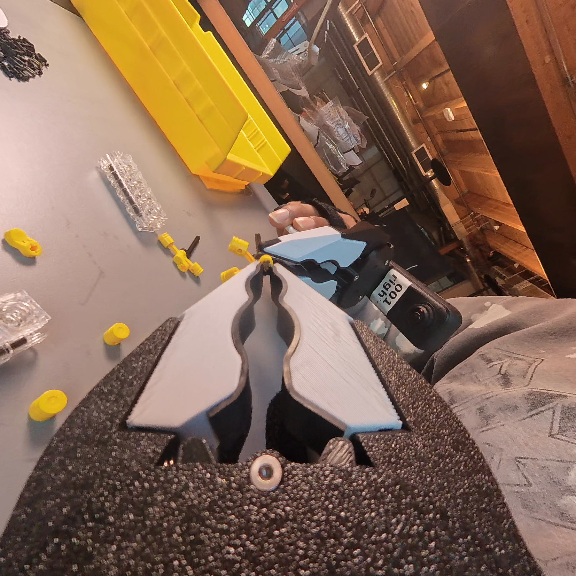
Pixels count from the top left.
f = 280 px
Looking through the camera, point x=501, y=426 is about 25.4 centimetres away.
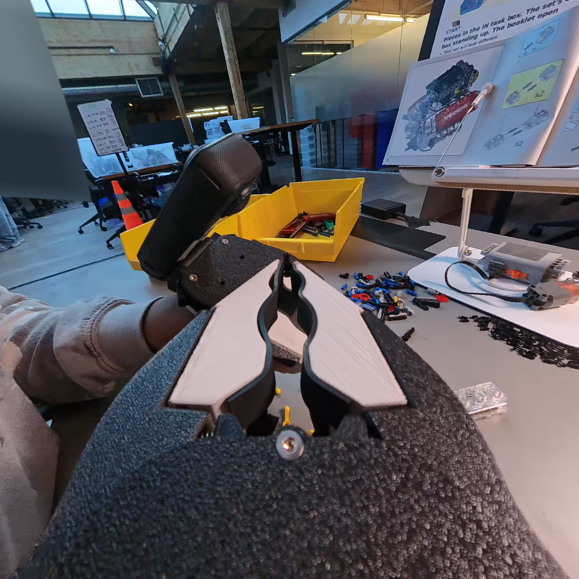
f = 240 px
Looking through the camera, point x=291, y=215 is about 71.9 centimetres away.
